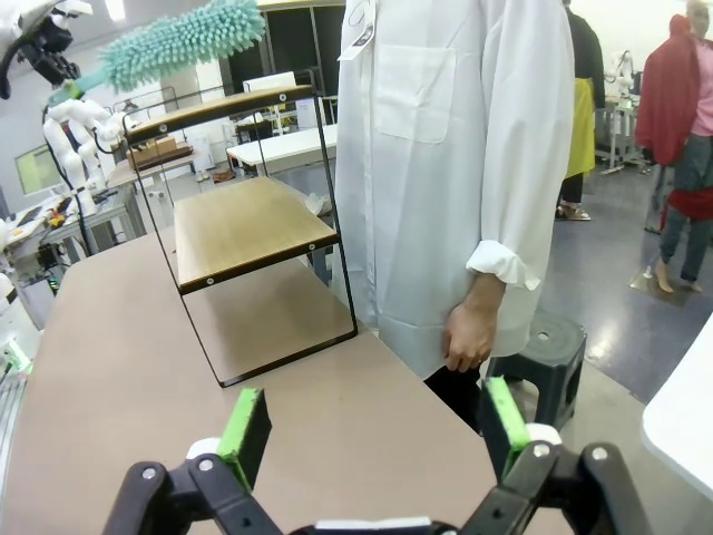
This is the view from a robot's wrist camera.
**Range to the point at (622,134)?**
3.35 metres.

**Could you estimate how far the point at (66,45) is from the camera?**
0.52 metres.

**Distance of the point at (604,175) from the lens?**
3.35 metres.

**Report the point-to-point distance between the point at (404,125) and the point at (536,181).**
0.20 metres.

